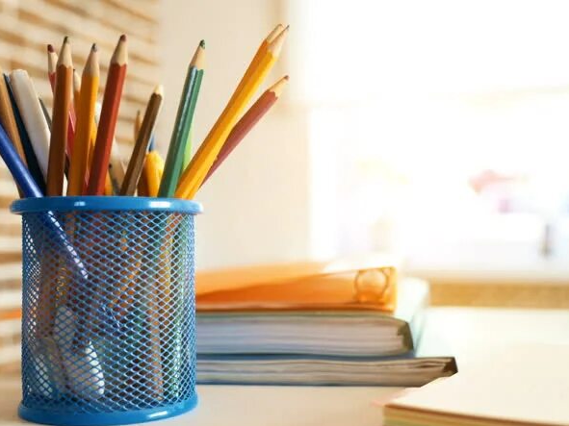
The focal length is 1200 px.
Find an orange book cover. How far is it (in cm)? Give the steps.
Position in the image: (301, 287)
Endpoints: (195, 290), (396, 281)
Size in pixels = √((396 − 195)² + (290 − 281)²) = 201 px
Real size ≈ 10.4 cm
Distance = focal length × real size ÷ size in pixels = 1200 × 10.4 ÷ 201 = 62.1 cm
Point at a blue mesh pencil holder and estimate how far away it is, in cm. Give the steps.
Position in the image: (107, 309)
Endpoints: (105, 424), (111, 197)
Size in pixels = √((111 − 105)² + (424 − 197)²) = 227 px
Real size ≈ 9.9 cm
Distance = focal length × real size ÷ size in pixels = 1200 × 9.9 ÷ 227 = 52.3 cm
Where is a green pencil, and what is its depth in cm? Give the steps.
Position in the image: (182, 125)
Endpoints: (165, 196), (203, 40)
Size in pixels = √((203 − 165)² + (196 − 40)²) = 161 px
Real size ≈ 7.2 cm
Distance = focal length × real size ÷ size in pixels = 1200 × 7.2 ÷ 161 = 53.7 cm
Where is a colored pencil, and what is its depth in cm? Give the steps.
Position in the image: (227, 119)
Endpoints: (179, 196), (287, 27)
Size in pixels = √((287 − 179)² + (196 − 27)²) = 201 px
Real size ≈ 9.0 cm
Distance = focal length × real size ÷ size in pixels = 1200 × 9.0 ÷ 201 = 53.7 cm
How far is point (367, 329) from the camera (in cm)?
58.9
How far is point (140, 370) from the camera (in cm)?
52.5
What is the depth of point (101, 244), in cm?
52.1
